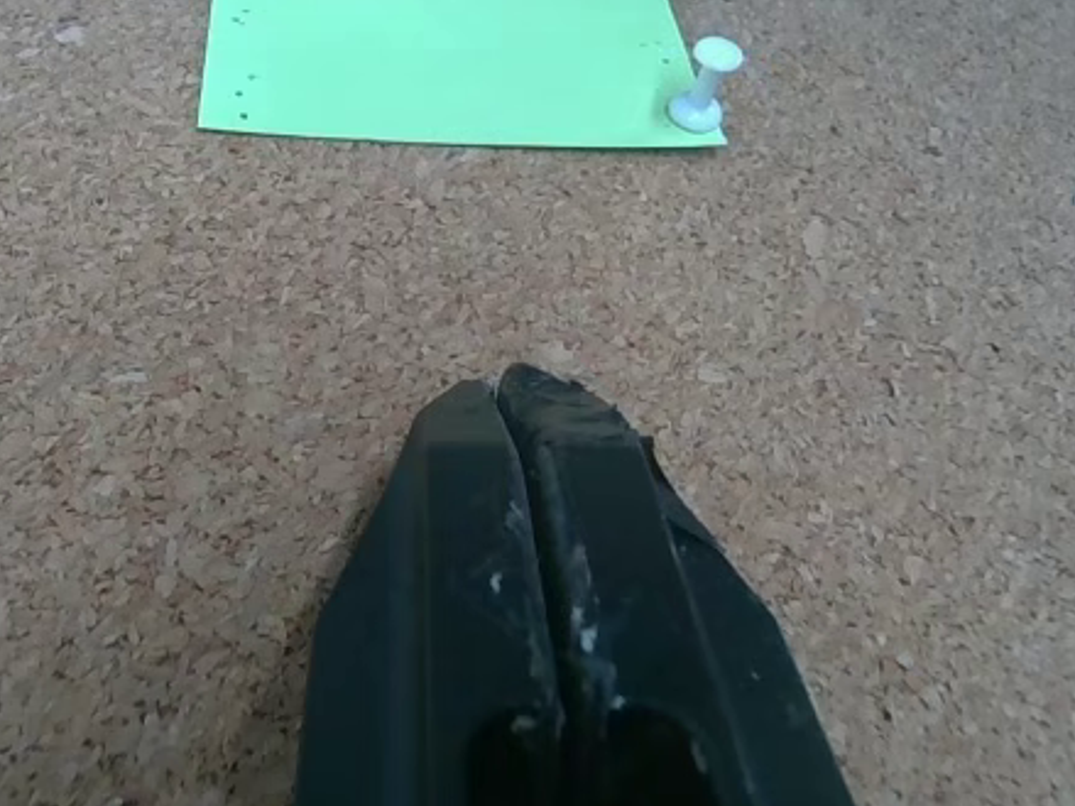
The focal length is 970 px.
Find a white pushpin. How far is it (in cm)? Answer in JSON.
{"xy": [699, 113], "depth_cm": 14.4}
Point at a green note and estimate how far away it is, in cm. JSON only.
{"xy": [334, 40], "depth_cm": 14.8}
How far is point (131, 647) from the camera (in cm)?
8.8
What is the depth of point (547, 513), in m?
0.07
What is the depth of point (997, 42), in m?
0.18
